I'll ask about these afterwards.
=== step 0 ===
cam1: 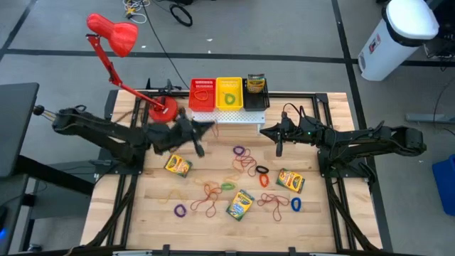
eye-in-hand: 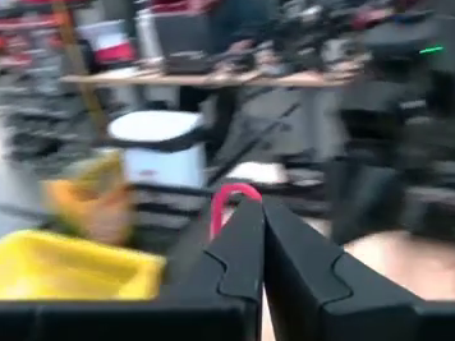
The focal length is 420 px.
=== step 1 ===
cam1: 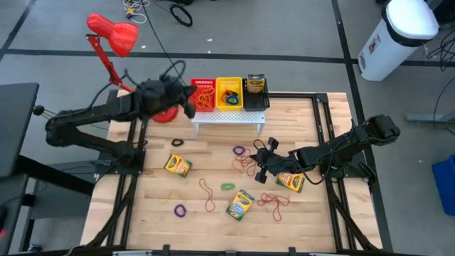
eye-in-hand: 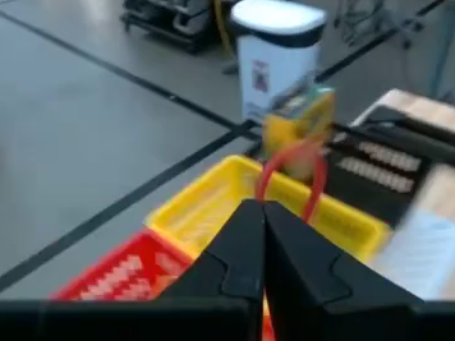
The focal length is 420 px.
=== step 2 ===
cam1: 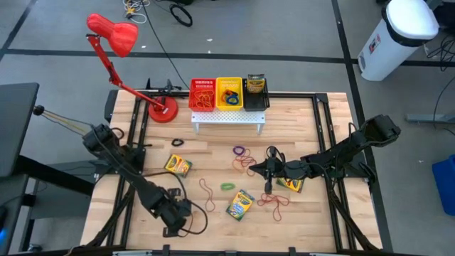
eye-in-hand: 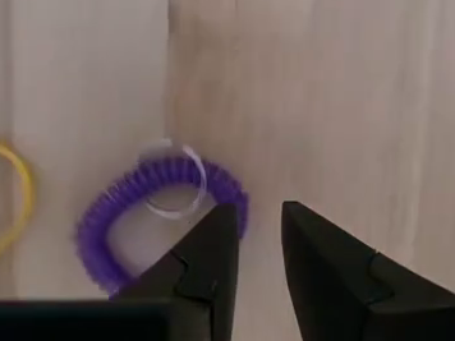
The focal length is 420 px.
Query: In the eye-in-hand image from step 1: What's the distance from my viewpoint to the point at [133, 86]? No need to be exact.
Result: around 266 cm
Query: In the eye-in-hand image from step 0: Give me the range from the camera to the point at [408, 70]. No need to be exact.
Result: around 37 cm
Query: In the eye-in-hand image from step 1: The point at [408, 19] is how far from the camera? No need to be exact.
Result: around 286 cm
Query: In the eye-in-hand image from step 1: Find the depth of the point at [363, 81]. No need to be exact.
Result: around 230 cm
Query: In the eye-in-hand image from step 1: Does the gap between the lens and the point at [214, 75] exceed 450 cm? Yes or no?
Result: no
